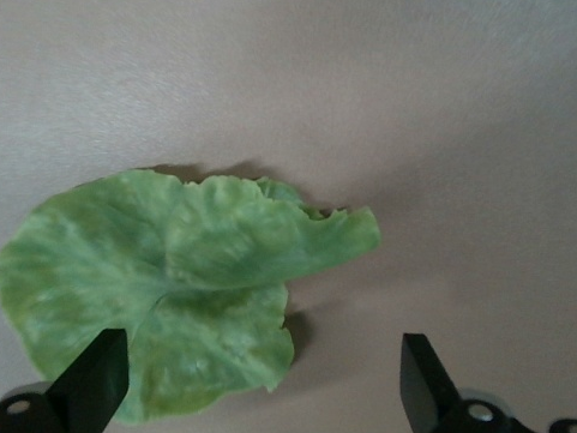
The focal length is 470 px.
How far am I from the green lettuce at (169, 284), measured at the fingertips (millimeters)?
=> about 46 mm
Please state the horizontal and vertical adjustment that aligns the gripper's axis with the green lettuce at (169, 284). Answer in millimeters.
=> left by 38 mm and up by 21 mm
